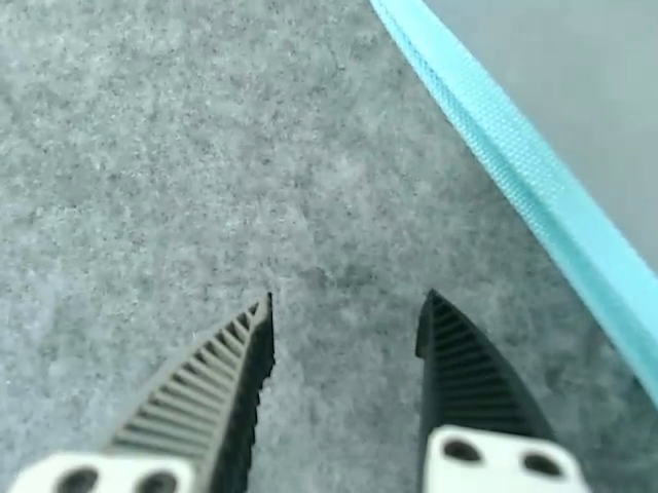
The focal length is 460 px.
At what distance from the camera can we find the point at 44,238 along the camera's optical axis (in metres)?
0.18

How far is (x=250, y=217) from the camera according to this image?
0.538 ft

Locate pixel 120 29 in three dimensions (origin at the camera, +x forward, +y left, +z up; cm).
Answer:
(17.8, 7.9, 8.4)

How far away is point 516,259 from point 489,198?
21 mm

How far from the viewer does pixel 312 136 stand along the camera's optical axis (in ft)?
0.54

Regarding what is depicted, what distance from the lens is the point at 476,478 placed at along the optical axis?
7.4 centimetres

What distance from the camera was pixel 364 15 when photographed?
0.16 meters

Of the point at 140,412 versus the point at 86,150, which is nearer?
the point at 140,412

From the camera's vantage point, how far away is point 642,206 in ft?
0.47

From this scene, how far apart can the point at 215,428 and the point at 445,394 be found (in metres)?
0.05

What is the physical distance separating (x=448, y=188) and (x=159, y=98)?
0.362ft

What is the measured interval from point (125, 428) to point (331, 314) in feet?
0.27

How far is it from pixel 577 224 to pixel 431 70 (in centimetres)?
6.8

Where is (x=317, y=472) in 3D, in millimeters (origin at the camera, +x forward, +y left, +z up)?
(152, 4, -73)

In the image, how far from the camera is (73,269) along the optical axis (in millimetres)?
173

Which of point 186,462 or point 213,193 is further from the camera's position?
point 213,193

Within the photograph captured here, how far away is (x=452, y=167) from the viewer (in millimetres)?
154

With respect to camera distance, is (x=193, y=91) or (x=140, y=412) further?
(x=193, y=91)

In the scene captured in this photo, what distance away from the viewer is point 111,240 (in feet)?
0.56

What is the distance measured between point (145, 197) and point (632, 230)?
164mm

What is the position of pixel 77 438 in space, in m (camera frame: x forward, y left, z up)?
(0.167, 0.090, -0.068)
